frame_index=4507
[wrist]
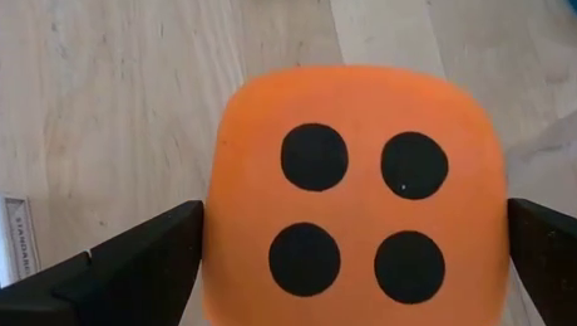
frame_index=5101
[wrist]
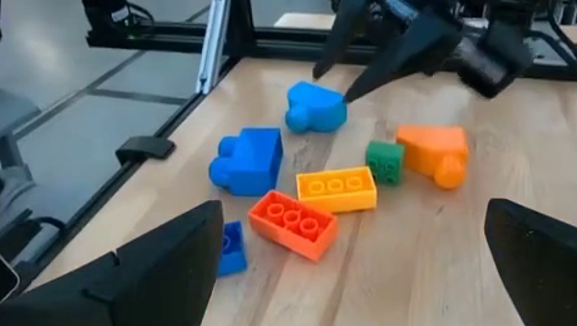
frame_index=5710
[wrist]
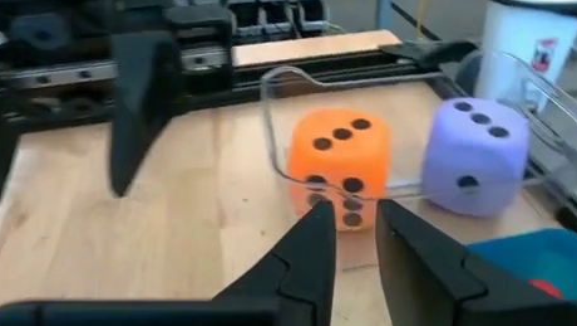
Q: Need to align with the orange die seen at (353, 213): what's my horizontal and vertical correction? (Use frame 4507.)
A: Left 0.1 centimetres, up 0.7 centimetres
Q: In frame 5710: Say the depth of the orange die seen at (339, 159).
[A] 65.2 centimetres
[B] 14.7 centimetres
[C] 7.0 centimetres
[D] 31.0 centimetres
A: [D] 31.0 centimetres
